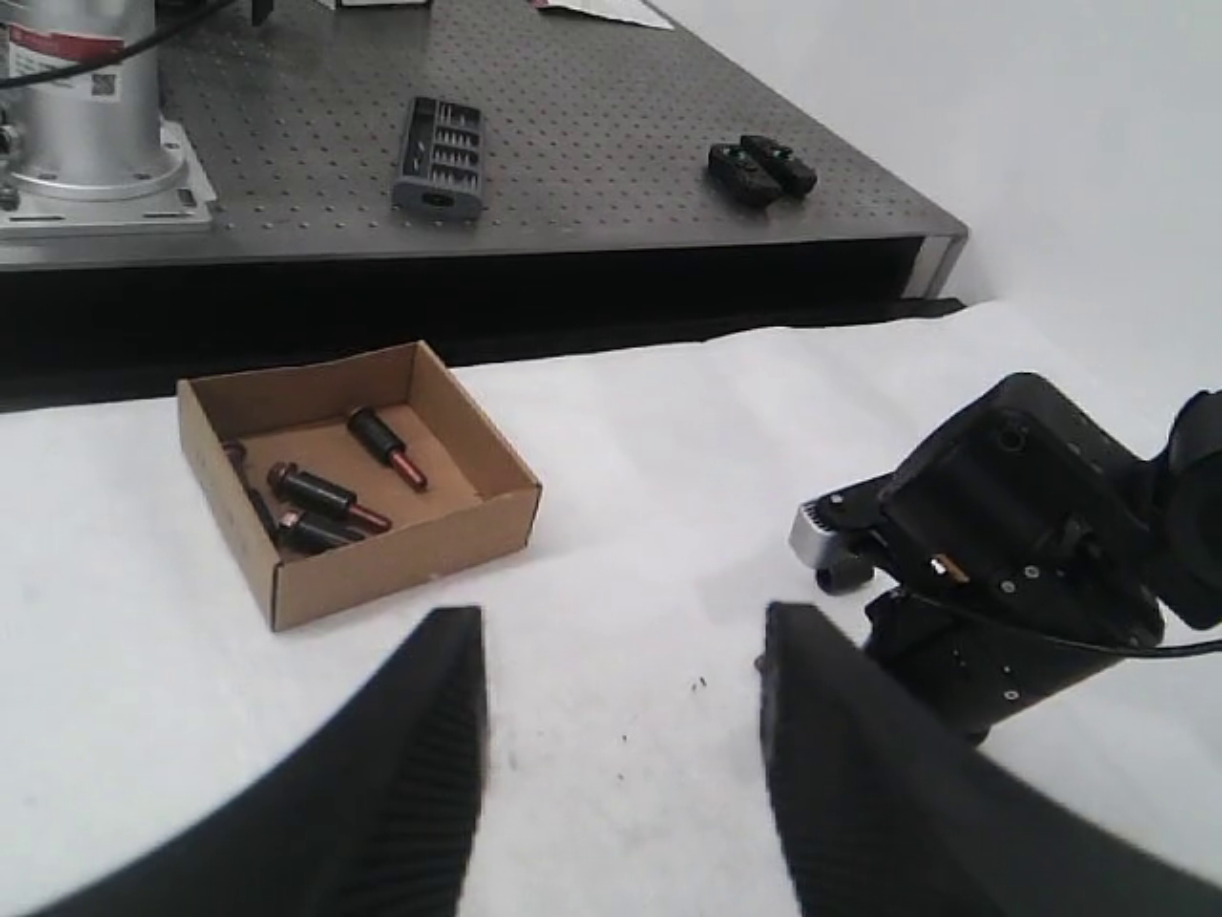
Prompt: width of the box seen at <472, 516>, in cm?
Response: 15.4

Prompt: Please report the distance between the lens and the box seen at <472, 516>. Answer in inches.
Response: 19.5

